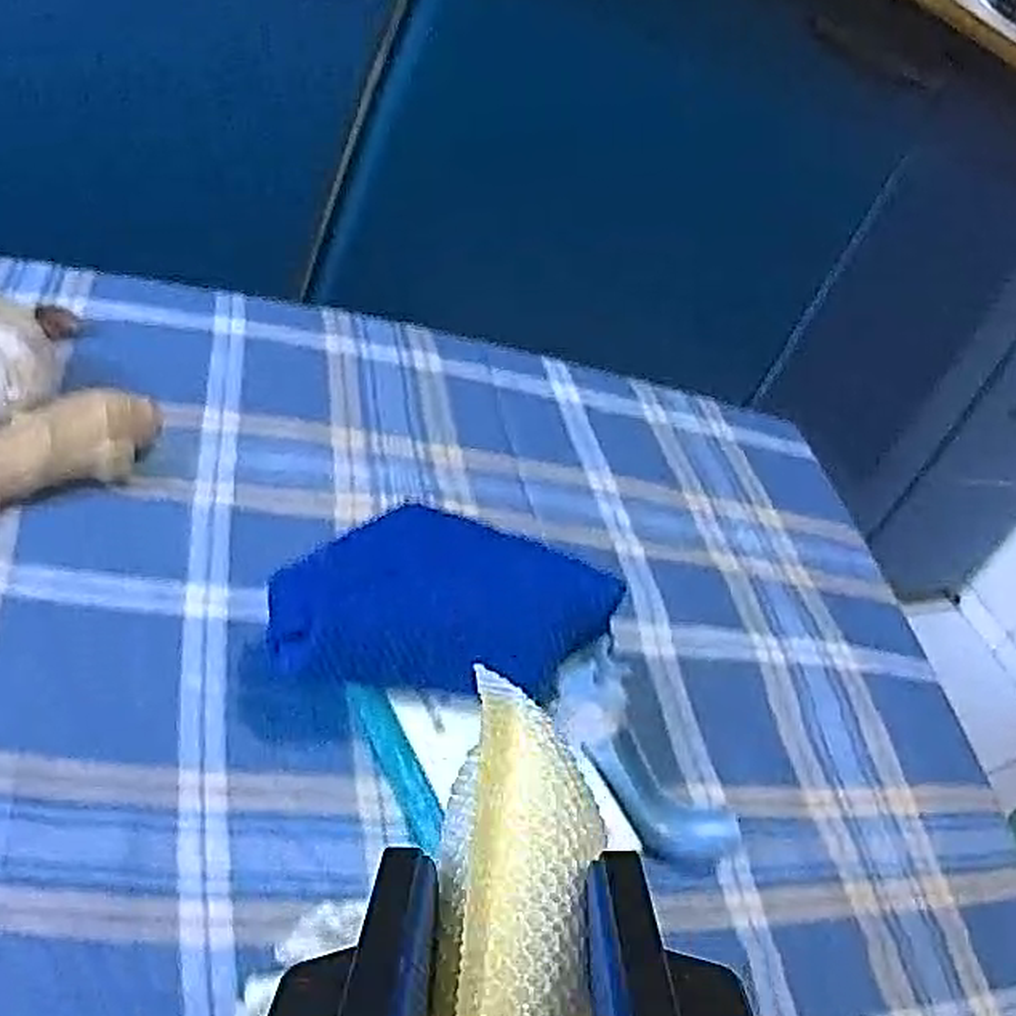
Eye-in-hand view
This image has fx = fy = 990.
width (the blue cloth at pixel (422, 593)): 5 cm
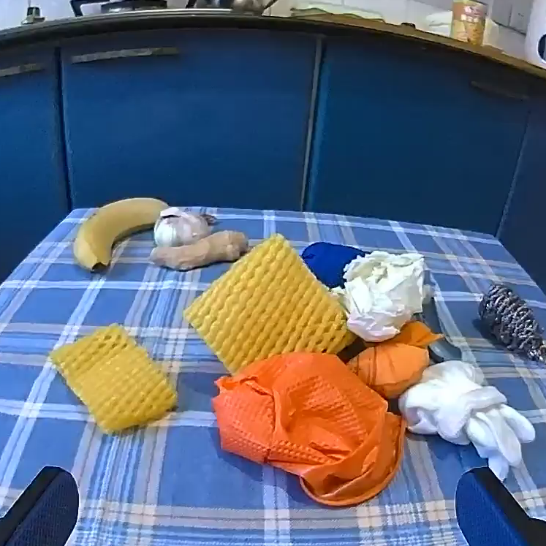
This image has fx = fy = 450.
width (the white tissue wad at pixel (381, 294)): 6 cm
